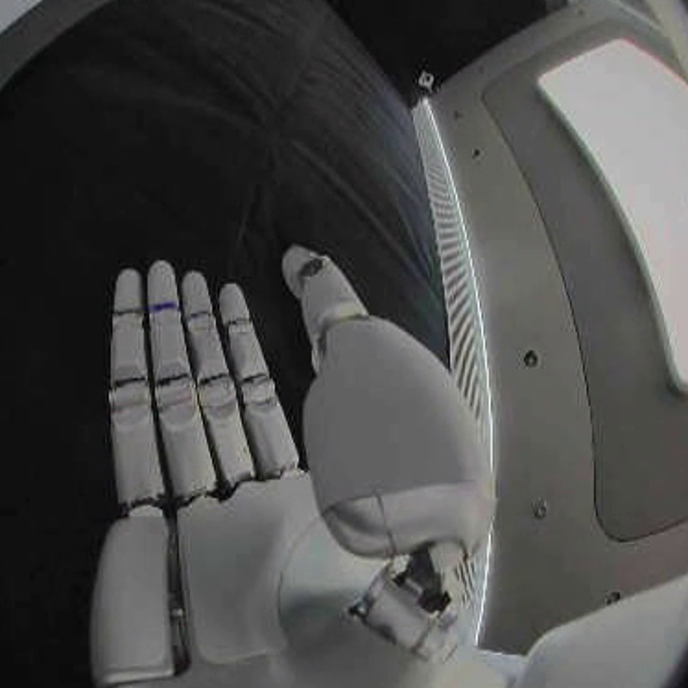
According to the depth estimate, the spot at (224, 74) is 63 cm from the camera.
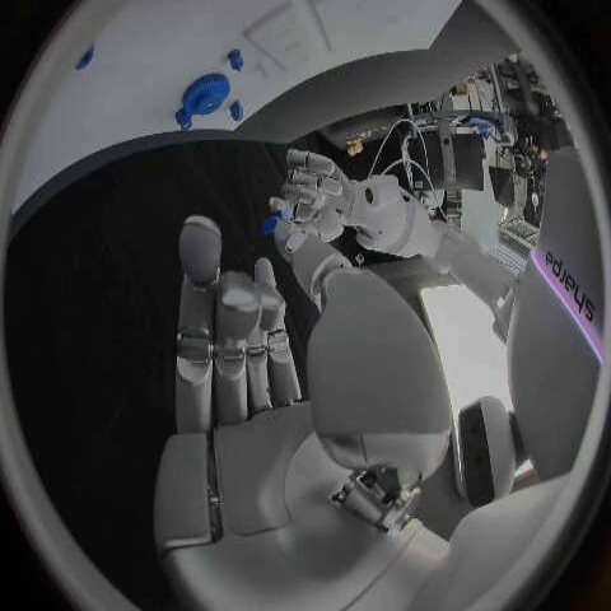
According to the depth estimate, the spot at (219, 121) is 23 cm from the camera.
